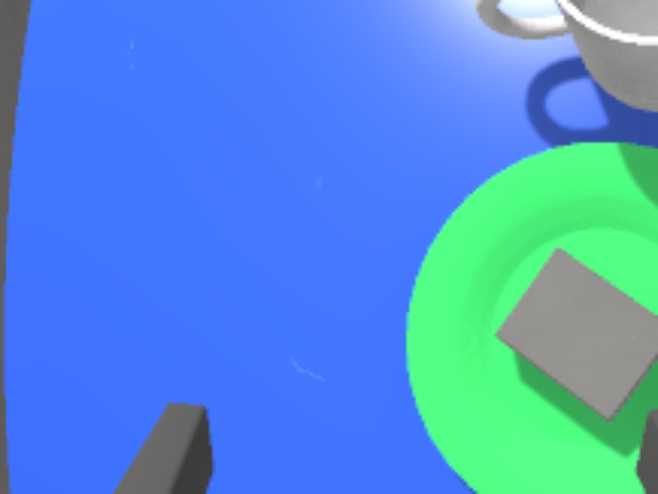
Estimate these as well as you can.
**Is distance camera to the block near (586, 334) smaller than 6.2 inches? Return a boolean.**
False

**Is distance camera to the plate near (644, 250) smaller than 6 inches? Return a boolean.**
False

**Is distance camera to the spot at (159, 204) smaller than 26 inches? Return a boolean.**
True

**Is distance camera to the spot at (380, 428) smaller than 31 inches? Return a boolean.**
True

